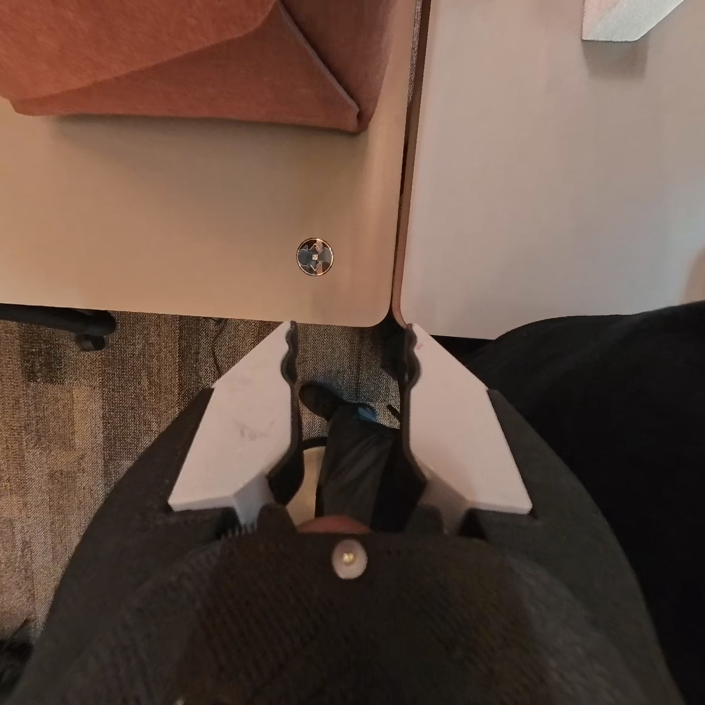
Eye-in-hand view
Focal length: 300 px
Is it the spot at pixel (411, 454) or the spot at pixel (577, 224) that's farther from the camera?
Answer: The spot at pixel (577, 224), I'd say.
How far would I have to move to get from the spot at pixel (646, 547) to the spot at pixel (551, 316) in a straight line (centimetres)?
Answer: 19.3 cm or so.
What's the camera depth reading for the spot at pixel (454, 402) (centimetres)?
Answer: About 8.7 cm.
